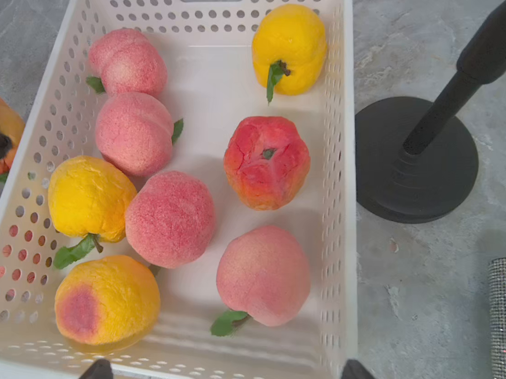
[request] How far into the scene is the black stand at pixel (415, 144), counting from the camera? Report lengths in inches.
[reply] Its depth is about 9.9in.
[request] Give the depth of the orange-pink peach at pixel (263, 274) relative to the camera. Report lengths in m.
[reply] The camera is 0.206m from the orange-pink peach at pixel (263, 274).
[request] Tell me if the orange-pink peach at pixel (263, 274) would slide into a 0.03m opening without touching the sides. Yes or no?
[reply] no
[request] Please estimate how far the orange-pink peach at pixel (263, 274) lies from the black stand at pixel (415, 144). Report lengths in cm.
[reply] It's about 16.5cm.
